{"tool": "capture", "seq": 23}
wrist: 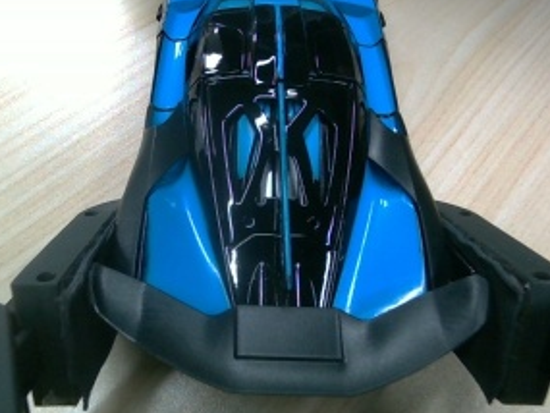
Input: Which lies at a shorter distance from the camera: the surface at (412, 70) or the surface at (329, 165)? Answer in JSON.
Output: {"answer": "surface at (329, 165)"}
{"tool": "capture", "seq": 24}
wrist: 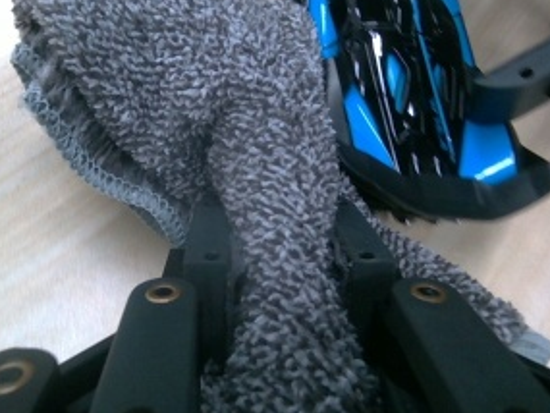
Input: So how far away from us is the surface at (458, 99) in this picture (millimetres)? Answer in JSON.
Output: {"answer_mm": 134}
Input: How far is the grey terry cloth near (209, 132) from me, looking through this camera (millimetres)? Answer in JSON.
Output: {"answer_mm": 87}
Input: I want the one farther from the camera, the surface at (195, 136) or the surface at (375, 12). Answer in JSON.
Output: {"answer": "surface at (375, 12)"}
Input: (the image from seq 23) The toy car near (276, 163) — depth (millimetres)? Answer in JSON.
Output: {"answer_mm": 75}
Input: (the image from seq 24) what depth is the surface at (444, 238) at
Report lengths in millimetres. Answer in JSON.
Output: {"answer_mm": 149}
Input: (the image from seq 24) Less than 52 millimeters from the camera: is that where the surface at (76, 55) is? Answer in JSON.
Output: {"answer": false}
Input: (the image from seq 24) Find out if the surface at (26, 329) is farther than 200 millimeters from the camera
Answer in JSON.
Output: {"answer": false}
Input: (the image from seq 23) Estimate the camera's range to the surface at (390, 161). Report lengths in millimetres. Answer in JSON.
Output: {"answer_mm": 81}
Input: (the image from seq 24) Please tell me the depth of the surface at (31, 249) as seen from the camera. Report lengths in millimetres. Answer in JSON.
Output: {"answer_mm": 112}
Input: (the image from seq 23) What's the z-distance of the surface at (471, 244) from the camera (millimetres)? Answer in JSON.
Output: {"answer_mm": 77}
